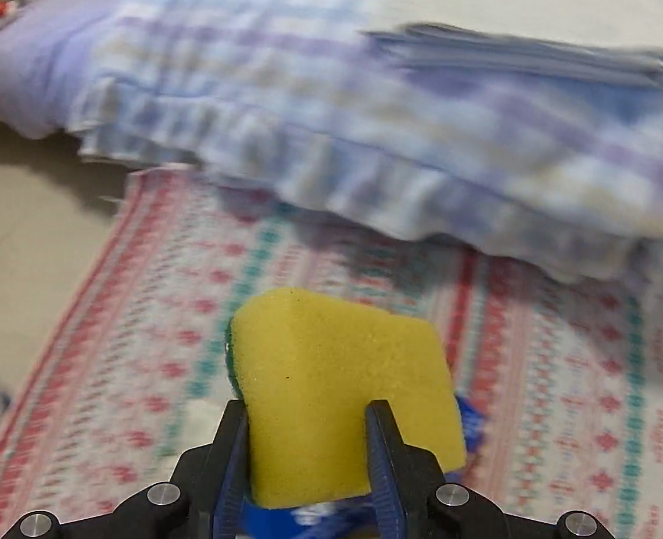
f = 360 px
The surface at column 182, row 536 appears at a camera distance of 6.0 cm.
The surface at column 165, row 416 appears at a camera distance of 23.4 cm.
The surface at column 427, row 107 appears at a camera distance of 22.8 cm.
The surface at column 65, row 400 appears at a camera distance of 23.6 cm.
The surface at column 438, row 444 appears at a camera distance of 13.7 cm.
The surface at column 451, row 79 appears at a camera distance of 21.8 cm.
